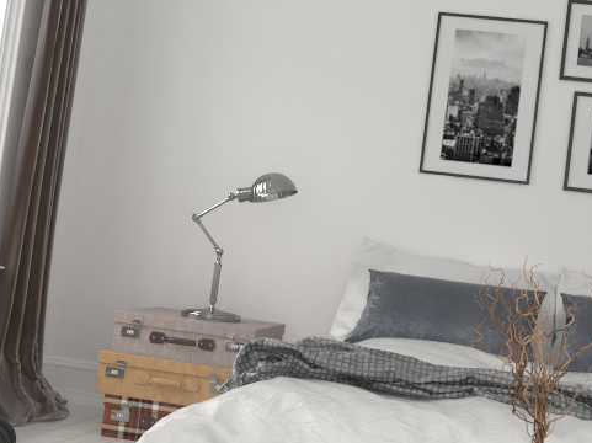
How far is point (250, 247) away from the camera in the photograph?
5.56m

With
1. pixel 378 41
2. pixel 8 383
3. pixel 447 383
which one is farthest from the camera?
pixel 378 41

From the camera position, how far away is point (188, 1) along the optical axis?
5.71 m

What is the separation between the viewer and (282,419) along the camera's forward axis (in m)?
3.13

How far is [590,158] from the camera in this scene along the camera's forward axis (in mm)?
5163

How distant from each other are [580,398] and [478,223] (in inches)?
78.4

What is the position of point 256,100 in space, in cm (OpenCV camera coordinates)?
(-20, -62, 559)

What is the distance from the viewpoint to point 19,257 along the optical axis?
5.09 metres

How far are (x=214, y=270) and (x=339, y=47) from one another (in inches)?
51.7

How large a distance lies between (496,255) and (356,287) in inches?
28.8

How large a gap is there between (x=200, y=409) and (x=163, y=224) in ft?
8.41

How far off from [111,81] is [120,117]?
0.64ft

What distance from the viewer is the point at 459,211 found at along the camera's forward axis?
5.31 meters

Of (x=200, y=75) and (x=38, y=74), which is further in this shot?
(x=200, y=75)

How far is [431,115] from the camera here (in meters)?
5.36

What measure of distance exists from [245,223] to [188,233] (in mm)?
300

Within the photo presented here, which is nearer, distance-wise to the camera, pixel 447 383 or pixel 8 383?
pixel 447 383

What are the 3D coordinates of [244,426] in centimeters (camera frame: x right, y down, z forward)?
(-14, 58, 313)

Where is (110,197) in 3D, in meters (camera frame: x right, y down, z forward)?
(-0.95, -0.13, 5.76)

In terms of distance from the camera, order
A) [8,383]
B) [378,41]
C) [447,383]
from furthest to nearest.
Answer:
[378,41] > [8,383] > [447,383]

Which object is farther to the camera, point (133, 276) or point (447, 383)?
point (133, 276)

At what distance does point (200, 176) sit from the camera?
5.65 metres

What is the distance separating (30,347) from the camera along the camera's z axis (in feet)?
17.2
